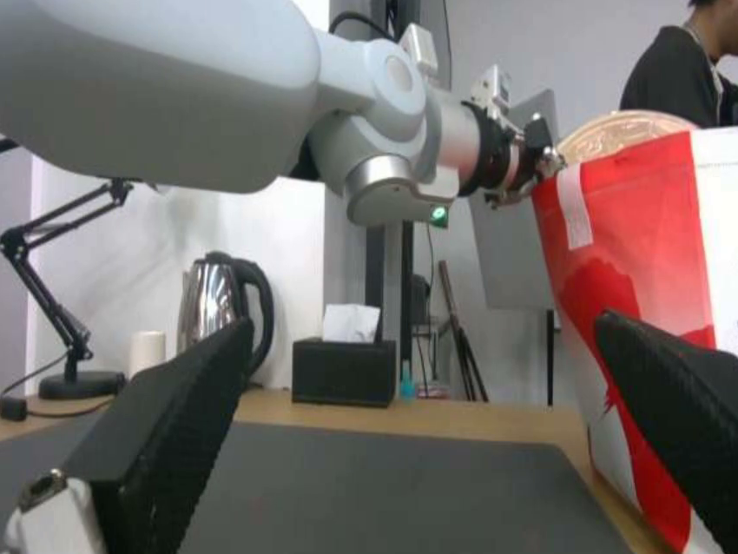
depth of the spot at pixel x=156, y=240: 111.0cm.
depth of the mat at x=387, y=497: 45.6cm.
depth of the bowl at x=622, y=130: 41.9cm.
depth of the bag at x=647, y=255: 34.5cm.
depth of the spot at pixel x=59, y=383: 87.2cm.
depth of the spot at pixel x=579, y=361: 42.0cm.
